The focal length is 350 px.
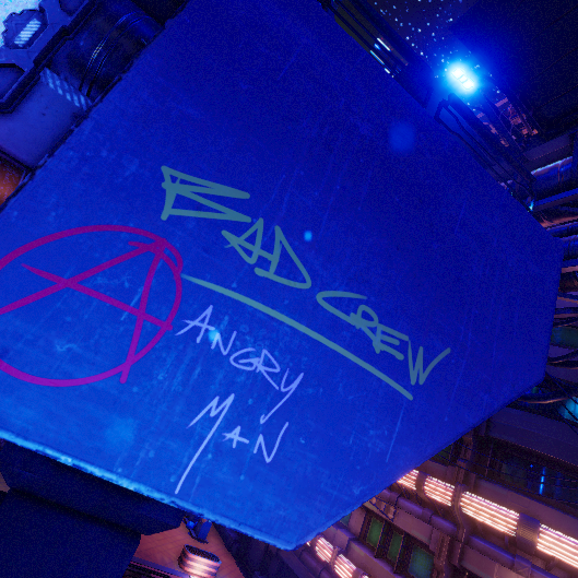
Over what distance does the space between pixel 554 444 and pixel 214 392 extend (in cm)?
1541

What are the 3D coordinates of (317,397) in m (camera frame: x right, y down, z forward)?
(0.30, 1.19, 3.93)

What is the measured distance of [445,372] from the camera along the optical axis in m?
4.94

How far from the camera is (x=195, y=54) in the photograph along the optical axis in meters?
3.75

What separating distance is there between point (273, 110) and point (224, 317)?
2.56m

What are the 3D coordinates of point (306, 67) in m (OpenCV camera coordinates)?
(0.22, -2.90, 4.50)

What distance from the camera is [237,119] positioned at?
3.90 metres

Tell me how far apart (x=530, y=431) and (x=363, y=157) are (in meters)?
14.4

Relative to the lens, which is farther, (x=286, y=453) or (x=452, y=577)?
(x=452, y=577)

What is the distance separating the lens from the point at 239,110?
3934mm

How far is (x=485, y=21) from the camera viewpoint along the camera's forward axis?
886 cm

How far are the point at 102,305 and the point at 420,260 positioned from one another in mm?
4053

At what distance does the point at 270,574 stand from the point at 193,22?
25950mm

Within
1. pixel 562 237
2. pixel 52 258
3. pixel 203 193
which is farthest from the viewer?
pixel 562 237

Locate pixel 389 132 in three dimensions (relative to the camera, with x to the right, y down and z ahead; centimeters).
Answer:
(144, -226, 508)

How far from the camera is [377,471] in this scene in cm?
418

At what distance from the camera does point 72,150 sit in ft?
9.96

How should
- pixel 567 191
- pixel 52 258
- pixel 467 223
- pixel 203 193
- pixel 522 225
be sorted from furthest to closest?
pixel 567 191
pixel 522 225
pixel 467 223
pixel 203 193
pixel 52 258

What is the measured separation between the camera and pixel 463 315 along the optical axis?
5287 mm

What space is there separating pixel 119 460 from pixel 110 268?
1.66 m

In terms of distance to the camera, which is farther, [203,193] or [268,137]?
[268,137]

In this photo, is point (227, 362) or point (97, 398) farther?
point (227, 362)

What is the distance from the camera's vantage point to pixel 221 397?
11.2ft
